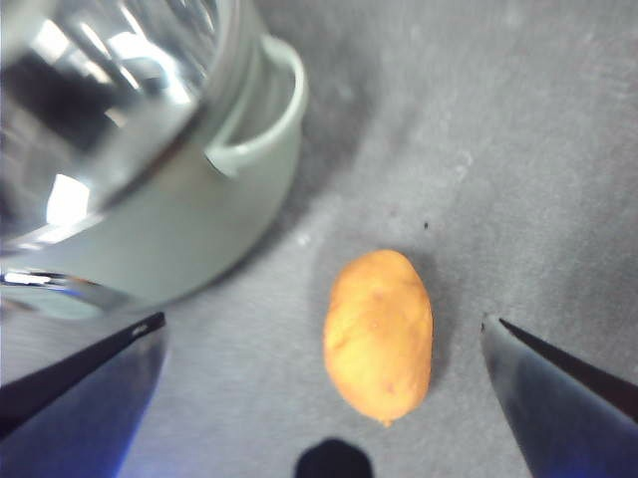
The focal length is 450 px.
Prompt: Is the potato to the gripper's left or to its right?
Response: right

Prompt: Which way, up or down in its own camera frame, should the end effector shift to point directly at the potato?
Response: down

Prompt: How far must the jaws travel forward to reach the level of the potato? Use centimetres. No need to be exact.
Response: 9

